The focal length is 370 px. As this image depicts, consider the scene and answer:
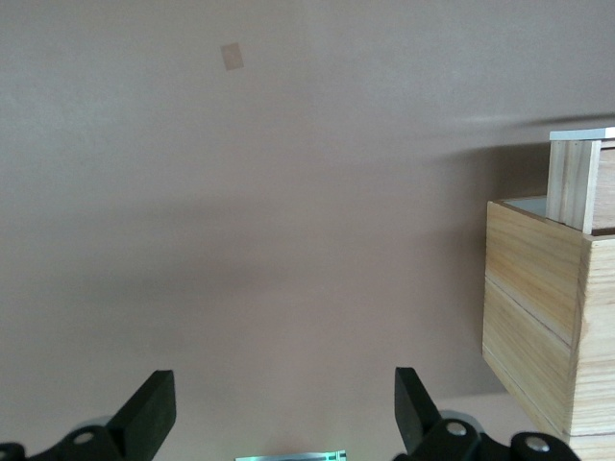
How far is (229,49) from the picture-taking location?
472 mm

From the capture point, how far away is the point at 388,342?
595mm

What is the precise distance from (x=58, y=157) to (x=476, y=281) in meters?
0.63

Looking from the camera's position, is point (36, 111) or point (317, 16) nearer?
point (317, 16)

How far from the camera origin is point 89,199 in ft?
1.72

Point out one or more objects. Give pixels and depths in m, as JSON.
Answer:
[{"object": "cabinet", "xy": [538, 317], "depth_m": 0.427}]

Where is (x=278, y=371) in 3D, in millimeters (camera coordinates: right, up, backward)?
(-53, -223, -607)

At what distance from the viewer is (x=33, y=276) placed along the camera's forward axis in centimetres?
55.6

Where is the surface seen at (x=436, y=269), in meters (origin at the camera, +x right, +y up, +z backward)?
(0.192, -0.053, -0.564)

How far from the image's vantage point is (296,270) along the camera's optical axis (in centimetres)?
55.9

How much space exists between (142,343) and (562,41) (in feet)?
2.40

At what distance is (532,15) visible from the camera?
18.24 inches

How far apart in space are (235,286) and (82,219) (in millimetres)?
240

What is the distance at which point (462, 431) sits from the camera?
102 mm

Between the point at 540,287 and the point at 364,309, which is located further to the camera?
the point at 364,309

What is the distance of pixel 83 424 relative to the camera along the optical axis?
0.63 meters

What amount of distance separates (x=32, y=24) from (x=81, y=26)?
5.9 centimetres
